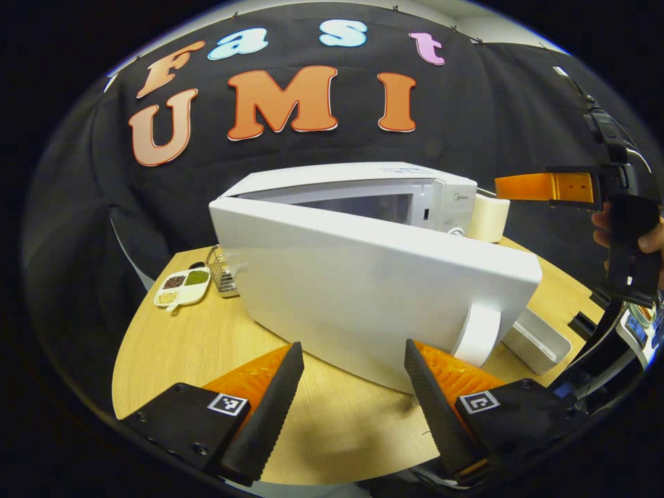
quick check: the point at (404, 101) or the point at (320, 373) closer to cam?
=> the point at (320, 373)
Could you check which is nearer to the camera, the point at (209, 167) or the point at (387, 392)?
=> the point at (387, 392)
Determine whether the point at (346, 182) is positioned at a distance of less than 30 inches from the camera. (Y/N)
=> Y
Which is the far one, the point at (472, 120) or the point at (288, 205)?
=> the point at (472, 120)
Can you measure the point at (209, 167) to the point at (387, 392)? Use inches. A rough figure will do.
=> about 33 inches
